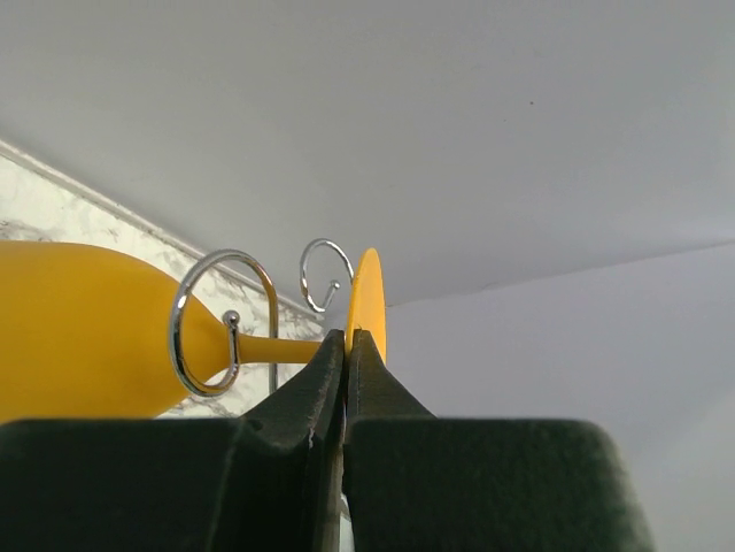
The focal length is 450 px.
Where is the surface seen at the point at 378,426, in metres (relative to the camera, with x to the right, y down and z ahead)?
(0.001, 0.011, 0.034)

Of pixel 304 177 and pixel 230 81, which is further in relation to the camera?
pixel 304 177

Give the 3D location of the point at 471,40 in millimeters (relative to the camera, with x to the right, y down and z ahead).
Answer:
(82, -197, 366)

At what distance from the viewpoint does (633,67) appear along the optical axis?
40.3 centimetres

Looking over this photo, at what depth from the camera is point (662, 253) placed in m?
0.90

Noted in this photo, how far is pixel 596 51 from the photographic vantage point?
383mm

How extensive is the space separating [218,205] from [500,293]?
664 mm

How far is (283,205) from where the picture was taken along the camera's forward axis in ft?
1.98

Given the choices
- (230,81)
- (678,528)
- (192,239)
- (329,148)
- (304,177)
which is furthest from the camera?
(678,528)

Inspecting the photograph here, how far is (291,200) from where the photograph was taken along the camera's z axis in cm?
59.0

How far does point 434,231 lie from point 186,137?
0.39 metres

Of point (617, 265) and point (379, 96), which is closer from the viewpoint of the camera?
point (379, 96)

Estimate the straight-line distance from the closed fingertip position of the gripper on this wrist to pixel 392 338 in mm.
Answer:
941

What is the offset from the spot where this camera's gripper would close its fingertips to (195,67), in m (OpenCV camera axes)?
(-0.141, -0.198, 0.225)

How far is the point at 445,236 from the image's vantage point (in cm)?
73.3

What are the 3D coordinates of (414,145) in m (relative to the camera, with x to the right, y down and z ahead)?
(0.047, -0.150, 0.495)

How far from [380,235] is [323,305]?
32.8 centimetres

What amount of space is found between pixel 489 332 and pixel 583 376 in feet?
0.68

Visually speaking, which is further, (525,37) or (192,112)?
(192,112)

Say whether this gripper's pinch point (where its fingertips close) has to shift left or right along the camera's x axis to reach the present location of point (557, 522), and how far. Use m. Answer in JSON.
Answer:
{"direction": "right", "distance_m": 0.019}

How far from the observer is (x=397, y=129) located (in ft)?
1.53

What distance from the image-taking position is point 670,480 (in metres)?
0.82

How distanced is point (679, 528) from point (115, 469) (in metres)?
1.04

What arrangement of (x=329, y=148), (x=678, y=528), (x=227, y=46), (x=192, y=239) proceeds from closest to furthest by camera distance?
(x=227, y=46), (x=329, y=148), (x=192, y=239), (x=678, y=528)

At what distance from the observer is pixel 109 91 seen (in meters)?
0.39

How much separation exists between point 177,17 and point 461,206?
421mm

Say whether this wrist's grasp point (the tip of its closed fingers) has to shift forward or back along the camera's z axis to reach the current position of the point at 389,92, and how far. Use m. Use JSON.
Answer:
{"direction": "forward", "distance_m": 0.267}
